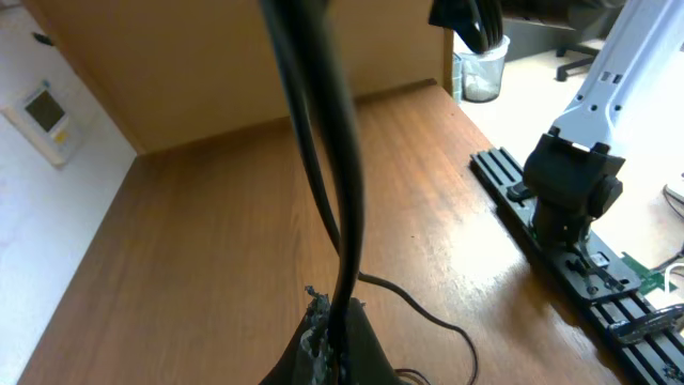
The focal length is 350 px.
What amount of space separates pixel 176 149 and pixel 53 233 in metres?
0.350

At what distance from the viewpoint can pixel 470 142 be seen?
664 mm

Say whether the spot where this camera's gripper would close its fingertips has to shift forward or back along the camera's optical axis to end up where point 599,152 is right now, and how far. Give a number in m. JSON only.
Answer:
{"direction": "forward", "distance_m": 0.247}

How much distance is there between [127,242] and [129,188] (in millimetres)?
190

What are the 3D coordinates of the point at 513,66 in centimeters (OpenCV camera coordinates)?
(123.9, -91.6, 249.9)

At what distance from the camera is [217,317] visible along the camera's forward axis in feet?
1.620

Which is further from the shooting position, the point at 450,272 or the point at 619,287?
the point at 450,272

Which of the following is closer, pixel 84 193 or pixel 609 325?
pixel 609 325

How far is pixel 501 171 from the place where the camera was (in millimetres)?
561

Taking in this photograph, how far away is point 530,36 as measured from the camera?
96.17 inches

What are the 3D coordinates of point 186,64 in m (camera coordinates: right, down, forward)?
(-0.356, -0.293, 0.787)

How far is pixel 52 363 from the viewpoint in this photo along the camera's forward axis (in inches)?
19.42

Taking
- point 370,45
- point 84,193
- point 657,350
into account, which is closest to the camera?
point 657,350

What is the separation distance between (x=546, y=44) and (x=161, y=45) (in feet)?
8.762

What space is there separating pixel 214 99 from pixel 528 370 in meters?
0.819

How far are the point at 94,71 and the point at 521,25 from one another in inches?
101.24

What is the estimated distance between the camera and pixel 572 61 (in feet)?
7.803

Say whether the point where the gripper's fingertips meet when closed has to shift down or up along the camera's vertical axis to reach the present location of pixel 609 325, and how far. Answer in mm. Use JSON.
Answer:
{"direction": "down", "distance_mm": 105}

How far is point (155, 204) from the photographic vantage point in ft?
2.384

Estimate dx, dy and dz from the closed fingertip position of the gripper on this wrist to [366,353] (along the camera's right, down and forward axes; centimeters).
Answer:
(0.5, -0.4, -3.1)

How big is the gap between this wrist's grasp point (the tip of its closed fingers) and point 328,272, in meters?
0.426

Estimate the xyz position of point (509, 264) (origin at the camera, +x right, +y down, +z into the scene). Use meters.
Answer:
(0.223, 0.095, 0.462)

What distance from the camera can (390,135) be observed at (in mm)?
736

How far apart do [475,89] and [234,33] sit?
186.9cm

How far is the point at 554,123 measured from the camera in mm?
370

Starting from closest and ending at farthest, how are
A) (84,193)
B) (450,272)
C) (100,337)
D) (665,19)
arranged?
(665,19)
(450,272)
(100,337)
(84,193)

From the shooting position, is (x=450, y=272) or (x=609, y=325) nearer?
(x=609, y=325)
